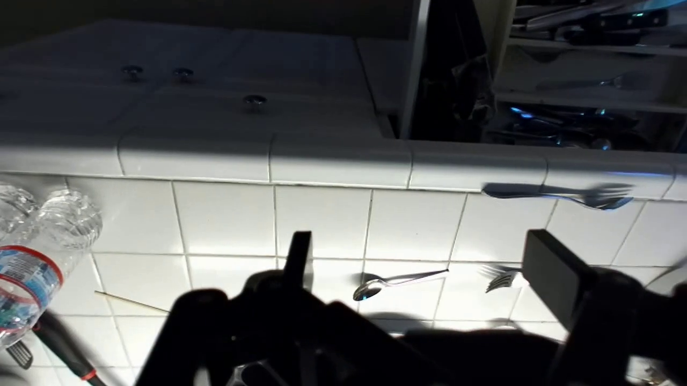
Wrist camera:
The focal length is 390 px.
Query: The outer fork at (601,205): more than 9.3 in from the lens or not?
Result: Yes
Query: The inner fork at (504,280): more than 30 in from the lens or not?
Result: No
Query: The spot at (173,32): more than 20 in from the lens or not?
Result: Yes
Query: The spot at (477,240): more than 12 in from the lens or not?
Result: Yes
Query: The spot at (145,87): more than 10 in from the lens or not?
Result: Yes
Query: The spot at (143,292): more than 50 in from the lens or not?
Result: No
